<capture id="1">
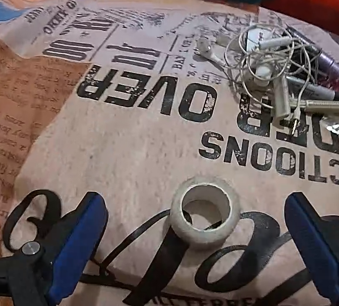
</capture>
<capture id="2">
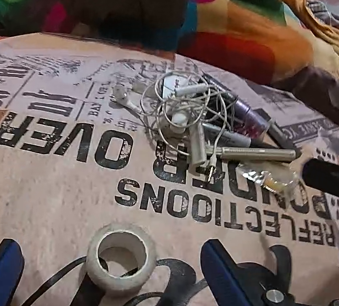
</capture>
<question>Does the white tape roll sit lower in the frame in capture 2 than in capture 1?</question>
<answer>Yes.</answer>
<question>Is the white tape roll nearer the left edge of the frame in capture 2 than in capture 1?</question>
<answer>Yes.</answer>
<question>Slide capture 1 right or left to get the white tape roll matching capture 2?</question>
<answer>Left.</answer>
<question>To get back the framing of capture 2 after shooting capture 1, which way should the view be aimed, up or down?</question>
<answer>Up.</answer>
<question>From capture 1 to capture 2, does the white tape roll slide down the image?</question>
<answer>Yes.</answer>
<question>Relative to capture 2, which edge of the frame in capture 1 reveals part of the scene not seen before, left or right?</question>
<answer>Left.</answer>
